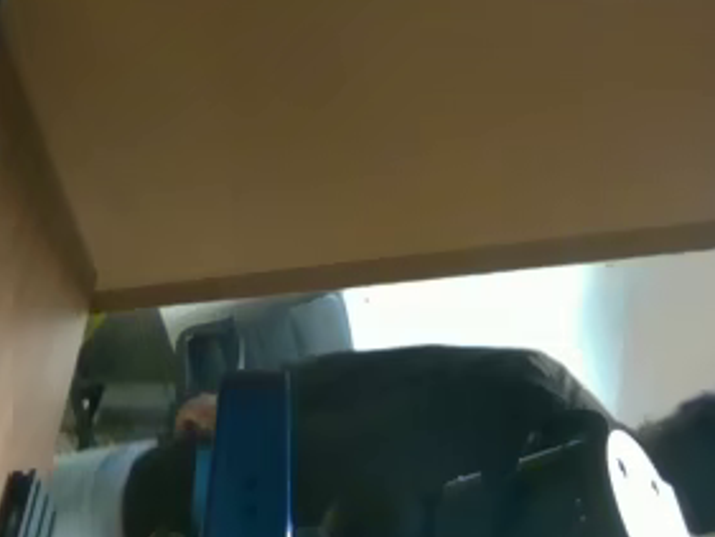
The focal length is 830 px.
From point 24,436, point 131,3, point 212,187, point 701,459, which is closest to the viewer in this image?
point 701,459

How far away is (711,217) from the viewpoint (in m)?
0.968

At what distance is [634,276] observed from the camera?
3.209m

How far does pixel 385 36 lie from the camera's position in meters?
0.817

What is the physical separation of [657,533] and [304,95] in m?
0.674

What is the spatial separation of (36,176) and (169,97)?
0.527 ft

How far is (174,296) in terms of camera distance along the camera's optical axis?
3.261ft

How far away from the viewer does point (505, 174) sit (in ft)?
3.022

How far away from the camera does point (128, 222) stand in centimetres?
93.8

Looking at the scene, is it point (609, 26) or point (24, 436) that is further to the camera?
point (609, 26)

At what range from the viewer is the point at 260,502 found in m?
0.084

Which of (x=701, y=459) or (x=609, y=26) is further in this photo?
(x=609, y=26)

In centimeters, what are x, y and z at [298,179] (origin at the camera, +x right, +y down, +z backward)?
(-6.7, -9.8, -91.3)

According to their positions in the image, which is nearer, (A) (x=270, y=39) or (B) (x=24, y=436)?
(B) (x=24, y=436)

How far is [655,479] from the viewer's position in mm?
258

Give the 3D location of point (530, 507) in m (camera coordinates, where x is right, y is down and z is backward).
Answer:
(0.050, 0.070, -0.247)

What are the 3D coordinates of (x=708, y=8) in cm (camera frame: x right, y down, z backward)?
(32.6, -24.3, -81.8)

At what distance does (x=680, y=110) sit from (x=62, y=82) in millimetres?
634

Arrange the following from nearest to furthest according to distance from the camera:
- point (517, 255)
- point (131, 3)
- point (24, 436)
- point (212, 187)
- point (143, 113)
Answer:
1. point (24, 436)
2. point (131, 3)
3. point (143, 113)
4. point (212, 187)
5. point (517, 255)

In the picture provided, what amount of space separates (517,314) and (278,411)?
3259 millimetres

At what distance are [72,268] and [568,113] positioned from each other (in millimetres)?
554

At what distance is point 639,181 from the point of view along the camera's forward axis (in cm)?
93.4

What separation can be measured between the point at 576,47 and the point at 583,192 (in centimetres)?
17.3
